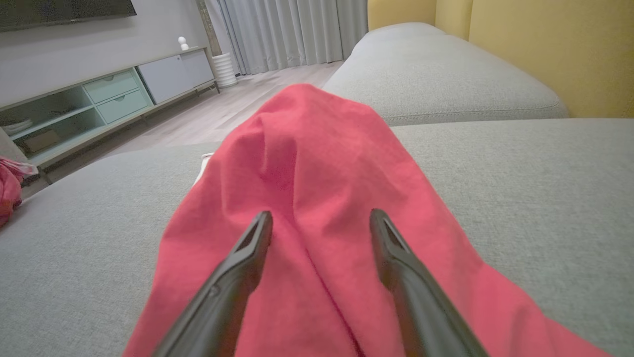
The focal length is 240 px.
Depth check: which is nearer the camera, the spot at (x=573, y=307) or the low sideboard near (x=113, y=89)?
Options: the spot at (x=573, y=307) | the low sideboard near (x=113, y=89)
the spot at (x=573, y=307)
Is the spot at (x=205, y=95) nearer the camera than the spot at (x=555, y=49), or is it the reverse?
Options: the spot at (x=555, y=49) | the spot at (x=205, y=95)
the spot at (x=555, y=49)
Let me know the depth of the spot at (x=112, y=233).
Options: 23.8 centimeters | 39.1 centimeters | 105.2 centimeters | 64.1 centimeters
23.8 centimeters
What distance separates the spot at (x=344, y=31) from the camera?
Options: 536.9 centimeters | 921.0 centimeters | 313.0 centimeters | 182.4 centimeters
313.0 centimeters
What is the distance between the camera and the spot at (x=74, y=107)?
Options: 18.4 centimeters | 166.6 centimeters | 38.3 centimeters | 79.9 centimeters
166.6 centimeters
